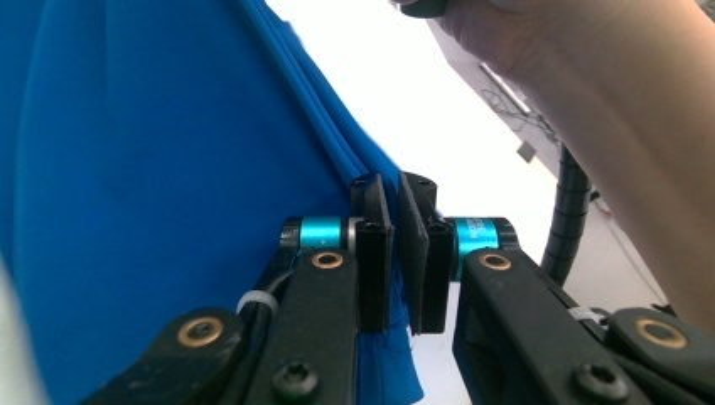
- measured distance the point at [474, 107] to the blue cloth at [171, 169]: 13.4 in
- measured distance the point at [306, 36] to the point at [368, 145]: 8.3 in
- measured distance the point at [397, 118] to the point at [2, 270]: 10.1 in
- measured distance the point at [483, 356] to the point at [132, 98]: 6.4 in
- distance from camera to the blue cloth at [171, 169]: 5.9 in
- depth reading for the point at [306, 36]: 11.9 in
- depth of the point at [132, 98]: 6.0 in
